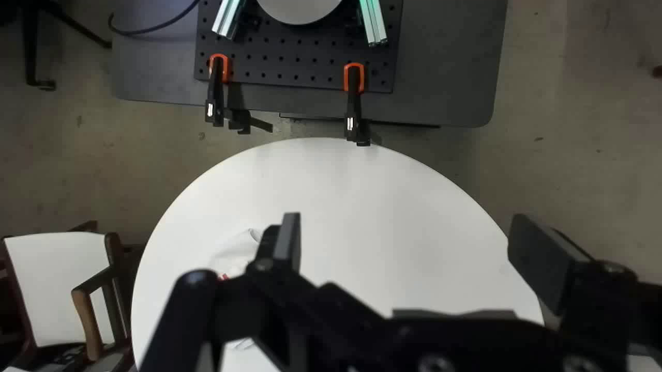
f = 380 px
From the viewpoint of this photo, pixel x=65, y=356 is 1403 mm away.
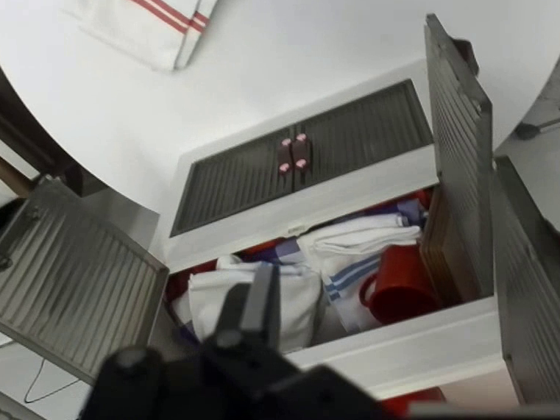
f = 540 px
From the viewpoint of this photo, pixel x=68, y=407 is 1103 mm away.
